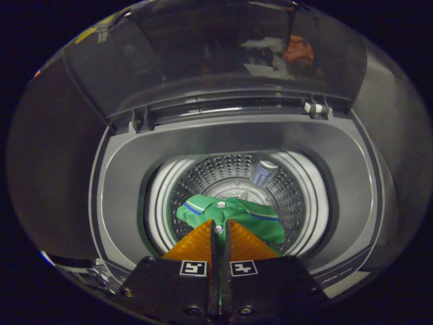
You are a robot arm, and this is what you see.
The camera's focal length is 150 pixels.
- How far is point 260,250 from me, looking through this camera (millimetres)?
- about 84 mm
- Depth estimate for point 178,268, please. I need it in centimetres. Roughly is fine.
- about 6 cm
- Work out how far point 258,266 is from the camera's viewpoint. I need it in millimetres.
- about 58 mm
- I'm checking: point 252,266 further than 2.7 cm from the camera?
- yes
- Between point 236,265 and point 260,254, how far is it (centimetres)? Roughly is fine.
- about 3 cm
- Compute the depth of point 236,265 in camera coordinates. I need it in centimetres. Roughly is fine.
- about 6 cm
